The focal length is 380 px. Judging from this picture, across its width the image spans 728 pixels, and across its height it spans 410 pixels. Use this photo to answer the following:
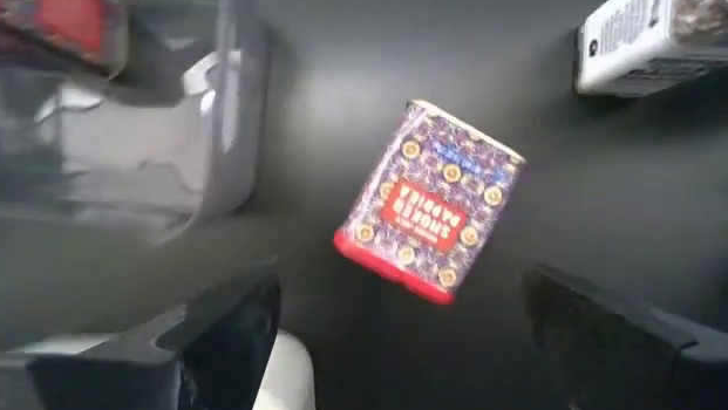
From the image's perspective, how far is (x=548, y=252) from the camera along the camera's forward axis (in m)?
0.231

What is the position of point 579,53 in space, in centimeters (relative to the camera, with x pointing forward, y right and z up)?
(22.0, 12.6, 8.9)

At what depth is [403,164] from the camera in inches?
7.22

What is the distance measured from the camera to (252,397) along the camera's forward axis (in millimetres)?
88

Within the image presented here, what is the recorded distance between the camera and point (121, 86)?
0.232 meters

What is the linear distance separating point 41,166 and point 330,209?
0.184 meters

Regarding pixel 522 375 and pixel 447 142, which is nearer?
pixel 447 142

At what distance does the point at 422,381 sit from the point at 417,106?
0.168 metres

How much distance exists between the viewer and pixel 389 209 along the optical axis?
0.602 feet

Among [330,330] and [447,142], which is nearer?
[447,142]

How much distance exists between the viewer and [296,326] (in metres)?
0.238

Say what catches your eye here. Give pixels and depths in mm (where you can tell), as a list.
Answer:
- red boxy tin (431, 200): 184 mm
- clear grey plastic tub (163, 135)
- white-labelled jar (650, 38): 162 mm

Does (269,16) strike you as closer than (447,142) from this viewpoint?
No

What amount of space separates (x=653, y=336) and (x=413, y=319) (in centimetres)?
18.1

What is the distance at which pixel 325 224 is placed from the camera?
0.235m

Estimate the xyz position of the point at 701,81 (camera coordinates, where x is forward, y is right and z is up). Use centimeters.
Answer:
(22.4, 20.1, 7.4)

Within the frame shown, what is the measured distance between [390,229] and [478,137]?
61 millimetres

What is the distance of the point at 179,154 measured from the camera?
233 millimetres
